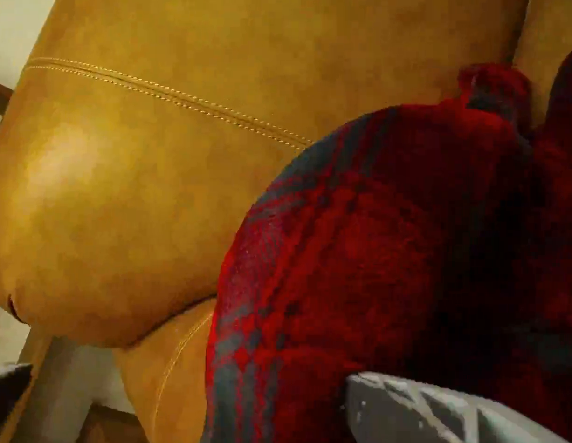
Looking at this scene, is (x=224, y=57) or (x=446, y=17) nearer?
(x=224, y=57)

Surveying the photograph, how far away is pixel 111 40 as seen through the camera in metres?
0.440

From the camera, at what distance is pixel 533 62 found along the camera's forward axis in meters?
0.457

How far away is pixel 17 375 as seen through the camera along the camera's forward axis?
0.093 m

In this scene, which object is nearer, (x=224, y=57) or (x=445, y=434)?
(x=445, y=434)

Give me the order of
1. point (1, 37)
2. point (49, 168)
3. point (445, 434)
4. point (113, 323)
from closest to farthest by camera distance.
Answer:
point (445, 434), point (49, 168), point (113, 323), point (1, 37)

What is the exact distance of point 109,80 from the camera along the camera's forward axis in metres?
0.432

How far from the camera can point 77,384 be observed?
1421 millimetres

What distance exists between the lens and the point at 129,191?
0.428 m

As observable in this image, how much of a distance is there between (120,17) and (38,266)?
27.5 centimetres

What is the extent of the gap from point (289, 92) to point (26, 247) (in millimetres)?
309

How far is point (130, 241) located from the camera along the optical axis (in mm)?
435

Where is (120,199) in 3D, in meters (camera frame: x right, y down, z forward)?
(-0.158, -0.024, 0.427)

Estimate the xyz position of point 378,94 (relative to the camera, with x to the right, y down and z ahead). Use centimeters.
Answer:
(9.1, -12.3, 46.0)

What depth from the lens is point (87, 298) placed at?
45.0 cm

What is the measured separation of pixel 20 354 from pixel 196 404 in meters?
1.244

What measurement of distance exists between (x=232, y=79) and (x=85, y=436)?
4.629 feet
